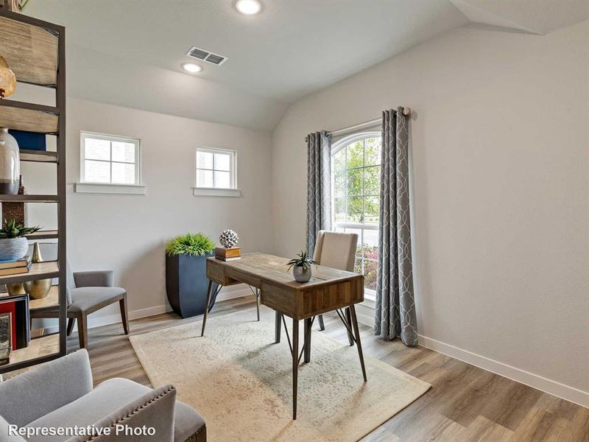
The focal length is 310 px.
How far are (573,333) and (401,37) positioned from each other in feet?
8.45

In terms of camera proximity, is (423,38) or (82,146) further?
(82,146)

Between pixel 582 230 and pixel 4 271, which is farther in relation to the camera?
pixel 582 230

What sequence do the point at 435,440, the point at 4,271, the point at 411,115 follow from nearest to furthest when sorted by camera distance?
the point at 4,271
the point at 435,440
the point at 411,115

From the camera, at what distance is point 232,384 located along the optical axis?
218cm

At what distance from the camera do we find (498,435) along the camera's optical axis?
170 centimetres

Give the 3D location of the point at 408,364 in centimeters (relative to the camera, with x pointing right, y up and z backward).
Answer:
(92, -115, -246)

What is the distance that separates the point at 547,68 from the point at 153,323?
413 cm

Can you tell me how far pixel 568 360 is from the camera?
2020 mm

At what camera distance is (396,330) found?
9.51 feet

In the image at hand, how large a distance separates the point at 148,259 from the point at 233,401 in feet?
7.44

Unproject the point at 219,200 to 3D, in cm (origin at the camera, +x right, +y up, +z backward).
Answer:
(-104, 28, -422)

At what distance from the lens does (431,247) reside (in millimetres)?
2736

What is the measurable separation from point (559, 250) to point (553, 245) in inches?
1.7

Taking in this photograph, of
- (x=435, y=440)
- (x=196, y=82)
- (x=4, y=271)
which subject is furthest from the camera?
(x=196, y=82)

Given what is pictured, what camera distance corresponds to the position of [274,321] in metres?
3.39

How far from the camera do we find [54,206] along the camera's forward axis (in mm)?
3059

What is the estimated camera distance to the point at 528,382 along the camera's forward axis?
7.14 ft

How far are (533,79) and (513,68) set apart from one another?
0.17m

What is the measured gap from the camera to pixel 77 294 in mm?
2787

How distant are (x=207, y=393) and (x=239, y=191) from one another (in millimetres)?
2821

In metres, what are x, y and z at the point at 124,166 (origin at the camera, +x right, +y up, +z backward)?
(-1.99, 0.63, -3.57)

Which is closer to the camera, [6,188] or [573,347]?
[6,188]
